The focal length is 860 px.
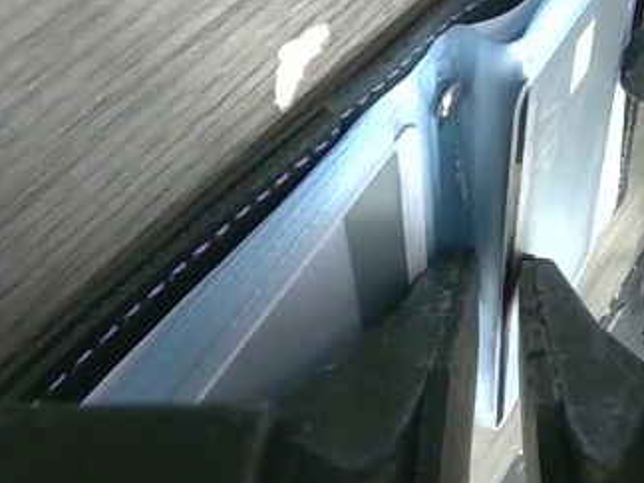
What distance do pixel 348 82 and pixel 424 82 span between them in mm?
13

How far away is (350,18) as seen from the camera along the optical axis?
0.101m

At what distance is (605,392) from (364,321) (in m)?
0.048

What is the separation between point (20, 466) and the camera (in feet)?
0.119

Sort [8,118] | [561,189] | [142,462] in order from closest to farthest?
[142,462], [8,118], [561,189]

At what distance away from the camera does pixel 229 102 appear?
9.2cm

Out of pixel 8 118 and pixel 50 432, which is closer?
pixel 50 432

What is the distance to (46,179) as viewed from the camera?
3.08 inches

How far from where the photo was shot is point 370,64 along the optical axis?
4.29 inches

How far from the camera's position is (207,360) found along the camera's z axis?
9.8cm

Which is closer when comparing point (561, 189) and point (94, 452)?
point (94, 452)

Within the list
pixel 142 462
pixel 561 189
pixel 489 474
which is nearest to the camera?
pixel 142 462

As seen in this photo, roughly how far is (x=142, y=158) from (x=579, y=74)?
0.085 metres

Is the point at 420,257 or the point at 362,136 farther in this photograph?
the point at 420,257

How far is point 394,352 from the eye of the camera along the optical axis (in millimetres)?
97

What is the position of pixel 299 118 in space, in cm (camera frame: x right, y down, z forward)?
(-0.2, -1.4, 10.2)

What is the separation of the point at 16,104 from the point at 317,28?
0.036 m

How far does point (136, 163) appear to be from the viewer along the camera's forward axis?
3.36 inches

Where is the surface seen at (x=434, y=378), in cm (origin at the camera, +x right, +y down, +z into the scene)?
(1.2, 1.4, 9.0)

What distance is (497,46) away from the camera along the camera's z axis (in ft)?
0.372

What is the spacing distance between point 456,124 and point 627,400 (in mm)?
56

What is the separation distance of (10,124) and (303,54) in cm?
3.5

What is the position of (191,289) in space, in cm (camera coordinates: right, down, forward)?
(-1.3, 0.5, 9.5)
